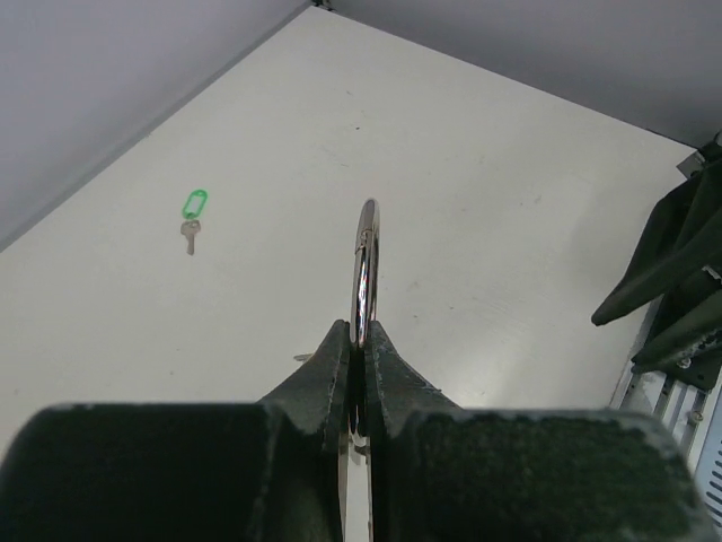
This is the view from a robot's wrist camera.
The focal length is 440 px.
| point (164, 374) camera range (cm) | 47.6 |
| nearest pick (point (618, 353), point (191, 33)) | point (618, 353) |
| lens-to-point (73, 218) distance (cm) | 58.7 |
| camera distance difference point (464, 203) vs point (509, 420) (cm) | 54.1 |
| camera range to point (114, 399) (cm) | 46.5 |
